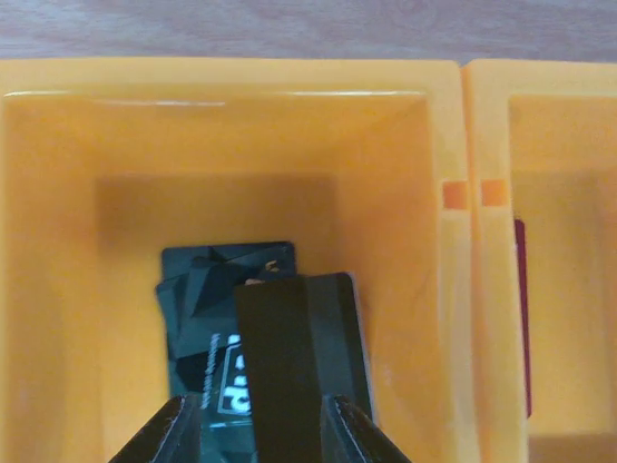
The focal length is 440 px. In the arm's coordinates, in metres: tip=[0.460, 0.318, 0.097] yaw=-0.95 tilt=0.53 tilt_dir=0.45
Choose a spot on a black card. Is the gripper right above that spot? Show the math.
Black card: pixel (299, 323)
Going straight down, the gripper lands at: (243, 366)
Error right in the picture: about 0.018 m
Error up in the picture: about 0.018 m
Picture right, in the arm's axes = (cos(yaw), sin(yaw)) = (cos(-0.95), sin(-0.95)) = (0.582, -0.813)
Picture up, in the arm's axes = (-sin(yaw), cos(yaw)) = (0.813, 0.582)
Move = error right * picture right + error up * picture up = 0.018 * (0.582, -0.813) + 0.018 * (0.813, 0.582) = (0.025, -0.004) m
Goal = tip + move = (0.460, 0.318) + (0.025, -0.004) = (0.485, 0.314) m
Length of the move = sqrt(0.025^2 + (-0.004)^2) = 0.025 m
Lined up (within 0.02 m)? 0.025 >= 0.02, so no
